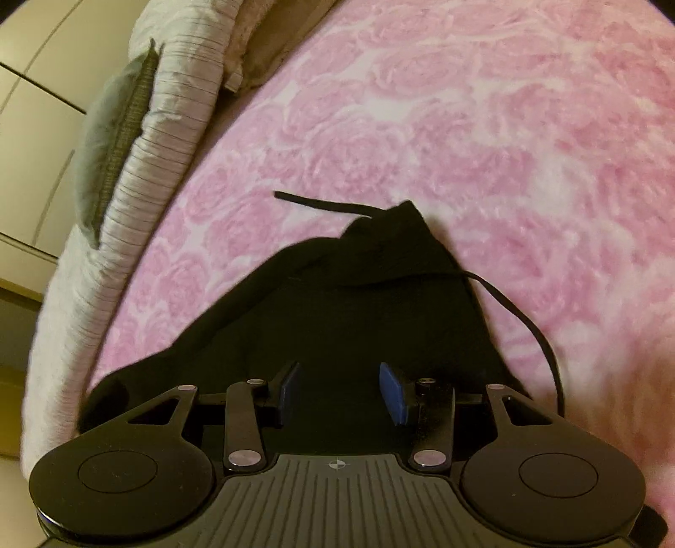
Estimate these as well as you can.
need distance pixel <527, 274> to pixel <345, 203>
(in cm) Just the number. 17.4
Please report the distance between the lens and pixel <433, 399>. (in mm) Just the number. 83
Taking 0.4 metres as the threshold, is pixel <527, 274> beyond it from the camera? No
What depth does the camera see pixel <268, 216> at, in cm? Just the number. 35.1
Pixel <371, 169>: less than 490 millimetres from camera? Yes
